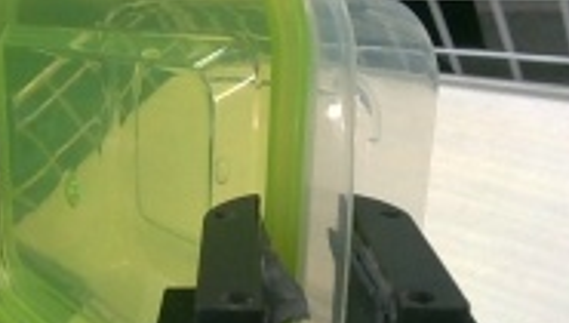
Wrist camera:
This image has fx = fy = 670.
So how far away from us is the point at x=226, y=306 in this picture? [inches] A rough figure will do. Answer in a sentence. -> The distance from the camera to the point at x=226, y=306 is 3in.
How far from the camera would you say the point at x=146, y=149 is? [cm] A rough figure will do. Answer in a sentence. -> Along the camera's viewing axis, the point at x=146, y=149 is 17cm out.
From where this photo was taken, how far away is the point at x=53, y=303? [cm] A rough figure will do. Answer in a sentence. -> The distance between the lens and the point at x=53, y=303 is 20cm.
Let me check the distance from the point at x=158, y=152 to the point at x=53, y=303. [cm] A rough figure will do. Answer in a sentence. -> Measured in 3D, the distance from the point at x=158, y=152 to the point at x=53, y=303 is 7cm.
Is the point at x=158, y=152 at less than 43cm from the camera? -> yep
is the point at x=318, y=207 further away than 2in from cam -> yep
